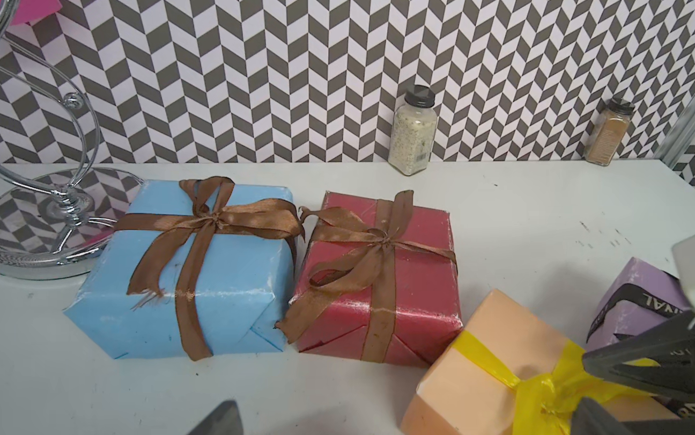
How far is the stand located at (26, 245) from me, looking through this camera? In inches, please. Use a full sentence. The camera is separated from the stand located at (26, 245) by 15.0 in.
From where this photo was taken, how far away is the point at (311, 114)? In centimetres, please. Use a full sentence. In camera coordinates, the point at (311, 114) has a depth of 53.3 cm.
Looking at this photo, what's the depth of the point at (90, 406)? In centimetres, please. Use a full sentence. In this image, the depth of the point at (90, 406) is roughly 30.0 cm.
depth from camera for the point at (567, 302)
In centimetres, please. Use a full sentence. The camera sees the point at (567, 302) at a depth of 40.1 cm.
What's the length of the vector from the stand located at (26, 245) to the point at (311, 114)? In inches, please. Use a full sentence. The segment joining the stand located at (26, 245) and the point at (311, 114) has a length of 13.5 in.
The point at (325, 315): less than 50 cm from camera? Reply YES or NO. YES
